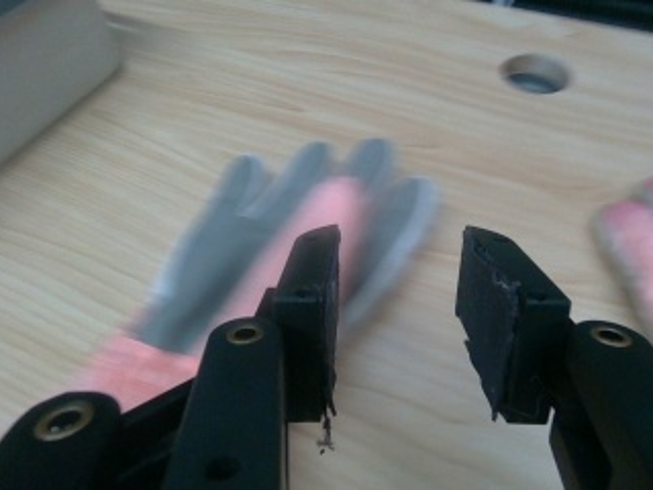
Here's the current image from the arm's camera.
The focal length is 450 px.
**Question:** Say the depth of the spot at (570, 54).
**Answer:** Roughly 0.326 m.

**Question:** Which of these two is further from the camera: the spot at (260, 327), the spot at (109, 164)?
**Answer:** The spot at (109, 164).

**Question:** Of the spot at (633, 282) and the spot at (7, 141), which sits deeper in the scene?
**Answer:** The spot at (7, 141).

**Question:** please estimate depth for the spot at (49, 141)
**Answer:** Roughly 0.312 m.

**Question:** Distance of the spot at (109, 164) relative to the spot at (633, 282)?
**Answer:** Roughly 0.307 m.

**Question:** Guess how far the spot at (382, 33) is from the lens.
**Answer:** Roughly 0.360 m.

